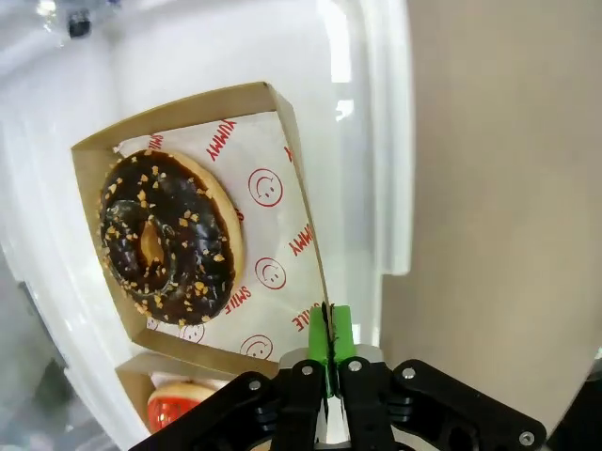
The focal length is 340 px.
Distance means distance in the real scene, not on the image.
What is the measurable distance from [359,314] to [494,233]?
0.104 meters

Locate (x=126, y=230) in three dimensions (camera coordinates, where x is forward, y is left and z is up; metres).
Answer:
(0.154, 0.086, 0.000)

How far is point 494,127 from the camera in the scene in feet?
0.567

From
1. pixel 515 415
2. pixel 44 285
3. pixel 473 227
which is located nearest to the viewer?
pixel 515 415

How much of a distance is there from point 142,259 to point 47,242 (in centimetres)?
13.6

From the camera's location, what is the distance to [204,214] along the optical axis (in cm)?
14.0

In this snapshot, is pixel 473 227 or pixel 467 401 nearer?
pixel 467 401

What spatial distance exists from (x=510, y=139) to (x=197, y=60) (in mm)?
186

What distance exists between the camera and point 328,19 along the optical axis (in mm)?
149

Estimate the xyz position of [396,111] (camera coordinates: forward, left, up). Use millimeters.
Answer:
(151, -46, 56)

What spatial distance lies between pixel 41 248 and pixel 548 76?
1.274 ft

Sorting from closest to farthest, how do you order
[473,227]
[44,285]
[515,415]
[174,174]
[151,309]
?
1. [515,415]
2. [174,174]
3. [151,309]
4. [473,227]
5. [44,285]

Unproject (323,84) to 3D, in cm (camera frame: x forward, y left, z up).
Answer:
(16.5, -1.2, 7.5)

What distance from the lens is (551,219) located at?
7.56 inches

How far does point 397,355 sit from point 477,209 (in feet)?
0.408

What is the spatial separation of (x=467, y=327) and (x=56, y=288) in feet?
1.103

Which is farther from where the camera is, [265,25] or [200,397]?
[200,397]

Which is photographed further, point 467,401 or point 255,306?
point 255,306

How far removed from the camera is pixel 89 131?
0.181 meters

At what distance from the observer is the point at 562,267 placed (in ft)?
0.675

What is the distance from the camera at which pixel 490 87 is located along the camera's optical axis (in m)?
0.164

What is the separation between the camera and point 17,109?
0.580 ft

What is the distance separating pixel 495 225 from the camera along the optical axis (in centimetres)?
19.7
